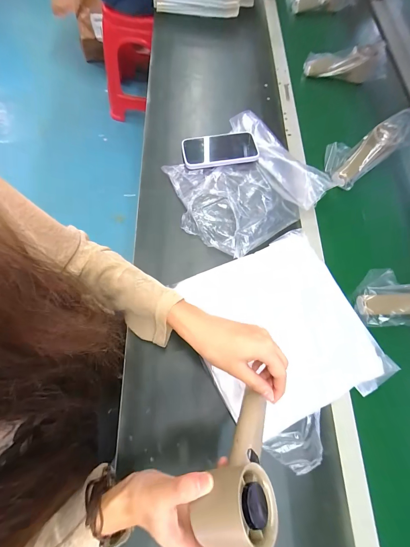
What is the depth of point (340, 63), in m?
0.598
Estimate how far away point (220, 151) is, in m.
0.534
